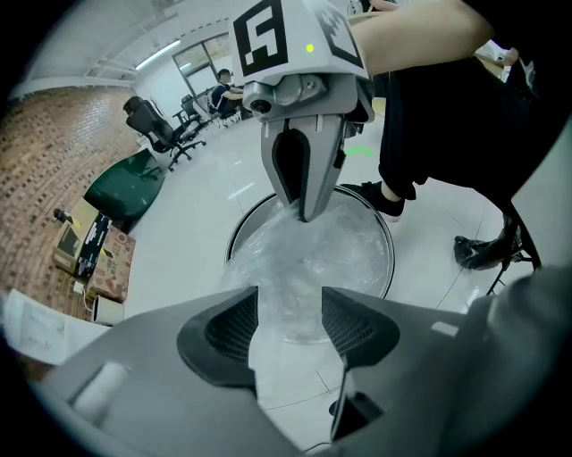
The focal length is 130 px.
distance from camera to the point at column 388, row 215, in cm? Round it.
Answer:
45 cm
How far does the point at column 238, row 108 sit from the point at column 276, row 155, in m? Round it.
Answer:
2.95 m
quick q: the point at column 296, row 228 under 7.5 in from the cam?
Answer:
Yes
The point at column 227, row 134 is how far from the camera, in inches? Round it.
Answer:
67 in
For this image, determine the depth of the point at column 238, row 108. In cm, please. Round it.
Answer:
198 cm
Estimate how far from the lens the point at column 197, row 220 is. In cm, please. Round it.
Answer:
75 cm
